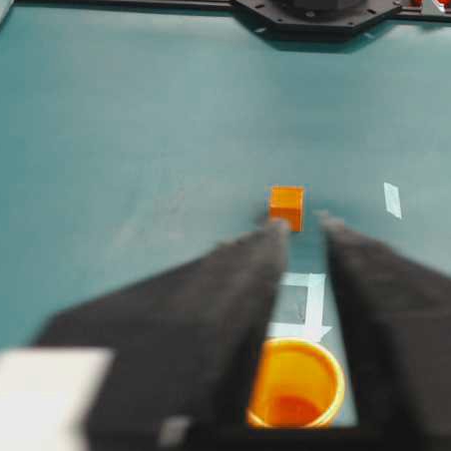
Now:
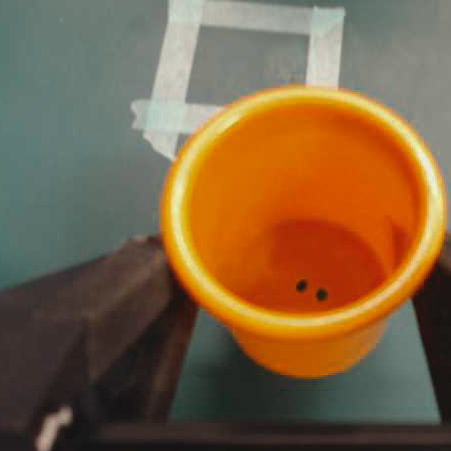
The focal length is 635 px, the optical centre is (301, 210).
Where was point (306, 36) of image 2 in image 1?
[306, 287]
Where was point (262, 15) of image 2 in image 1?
[283, 277]
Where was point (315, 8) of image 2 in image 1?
[310, 273]
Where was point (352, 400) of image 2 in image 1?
out of view
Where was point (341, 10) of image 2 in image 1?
[323, 274]
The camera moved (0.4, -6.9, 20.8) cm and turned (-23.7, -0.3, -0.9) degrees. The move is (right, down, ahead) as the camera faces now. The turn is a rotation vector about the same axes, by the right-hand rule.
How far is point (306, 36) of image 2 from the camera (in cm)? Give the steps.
Same point in image 1: (306, 287)
Lens distortion: small
With the camera's turn undone = (306, 287) rotated by (23.7, 0.3, 0.9) degrees = (311, 19)
Shift in y = 19 - 36 = -17 px
Pixels from centre = 19 - 210 = -191 px
Depth = (focal length * move down - pixels from centre * move ahead) / shift = (635 * (-6.9) - (-191) * 20.8) / (-17) = (-4381.5 - (-3972.8)) / (-17) = -408.7 / (-17) = 24.0 cm
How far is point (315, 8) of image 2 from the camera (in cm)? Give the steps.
Same point in image 1: (310, 273)
Lens distortion: small
With the camera's turn undone = (310, 273) rotated by (23.7, 0.3, 0.9) degrees = (315, 3)
Shift in y = 3 - 8 = -5 px, too small to triangulate
Depth: about 23.8 cm
